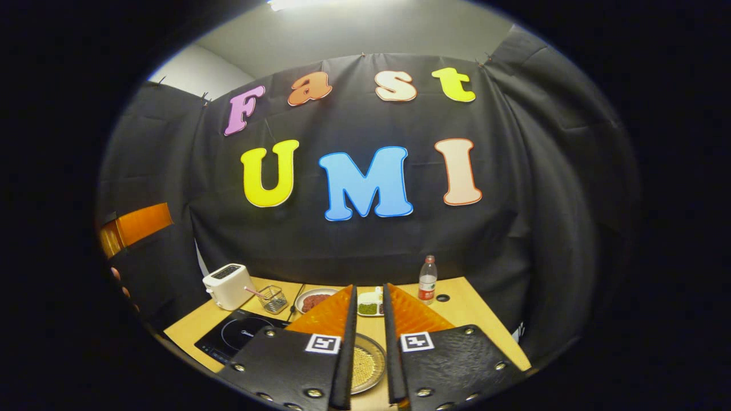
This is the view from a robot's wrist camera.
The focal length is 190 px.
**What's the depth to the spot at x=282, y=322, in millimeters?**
~432 millimeters

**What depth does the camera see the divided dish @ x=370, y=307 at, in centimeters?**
~57.7 centimeters

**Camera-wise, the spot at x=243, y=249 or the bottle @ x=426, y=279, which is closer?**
the bottle @ x=426, y=279

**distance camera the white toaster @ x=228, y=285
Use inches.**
~19.0 inches

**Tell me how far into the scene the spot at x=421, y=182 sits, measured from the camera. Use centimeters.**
~69.7 centimeters

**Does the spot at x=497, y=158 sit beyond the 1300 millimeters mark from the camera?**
no

